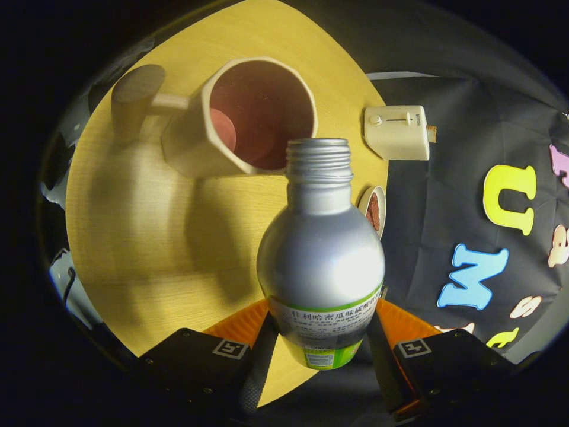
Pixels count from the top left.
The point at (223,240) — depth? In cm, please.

24.8 cm from the camera.

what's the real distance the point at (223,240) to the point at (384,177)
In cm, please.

approx 59.2 cm

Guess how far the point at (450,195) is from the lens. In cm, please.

The camera is 55.8 cm from the point at (450,195).

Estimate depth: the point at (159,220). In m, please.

I'd say 0.192 m.

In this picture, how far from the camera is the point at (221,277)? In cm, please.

That's 24.4 cm.

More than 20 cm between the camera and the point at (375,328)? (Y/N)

N

